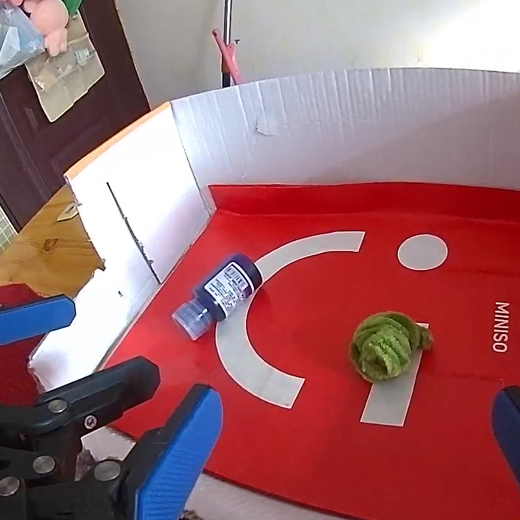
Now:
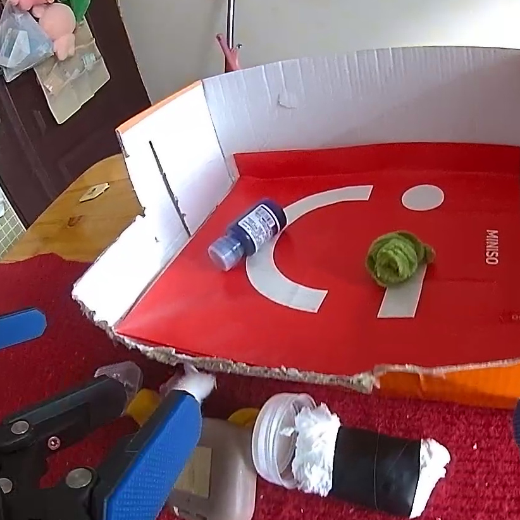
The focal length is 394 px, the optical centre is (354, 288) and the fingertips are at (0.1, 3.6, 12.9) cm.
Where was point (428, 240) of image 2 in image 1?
[425, 316]
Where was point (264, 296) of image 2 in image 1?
[233, 379]
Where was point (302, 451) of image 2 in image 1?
out of view
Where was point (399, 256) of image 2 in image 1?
[388, 354]
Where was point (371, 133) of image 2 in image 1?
[365, 168]
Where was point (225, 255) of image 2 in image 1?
[190, 325]
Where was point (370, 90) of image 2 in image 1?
[363, 118]
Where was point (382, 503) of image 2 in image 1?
out of view
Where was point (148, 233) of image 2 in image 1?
[111, 287]
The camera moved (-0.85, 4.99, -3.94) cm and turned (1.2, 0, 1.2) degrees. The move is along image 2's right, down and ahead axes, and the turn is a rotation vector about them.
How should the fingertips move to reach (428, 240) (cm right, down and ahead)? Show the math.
Match in image 1: (425, 316)
Lens distortion: small
Without the rotation = (425, 316) rotated by (-1.2, 0, -1.2) degrees = (426, 323)
Shift in y = 323 - 240 = 83 px
Pixels from centre = 323 - 288 = 35 px
Depth = (focal length * move down - pixels from centre * move ahead) / shift = (394 * 4.99 - 35 * (-3.94)) / 83 = (1966.06 - (-137.9)) / 83 = 2103.96 / 83 = 25.3 cm
Right of the camera ≈ 4.9 cm
Down from the camera ≈ -3.2 cm
Offset = (right, down, depth) - fingertips = (4.9, -3.2, 25.3) - (0.1, 3.6, 12.9) = (4.8, -6.8, 12.4) cm
Would closing now pinch that exact spot? no
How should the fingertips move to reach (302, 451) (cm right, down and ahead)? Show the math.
Match in image 1: out of view, so can't triangulate
Estimated depth ≈ 15.1 cm
Right of the camera ≈ -2.2 cm
Down from the camera ≈ 6.7 cm
Offset = (right, down, depth) - fingertips = (-2.2, 6.7, 15.1) - (0.1, 3.6, 12.9) = (-2.3, 3.1, 2.2) cm
Would closing now pinch that exact spot? no
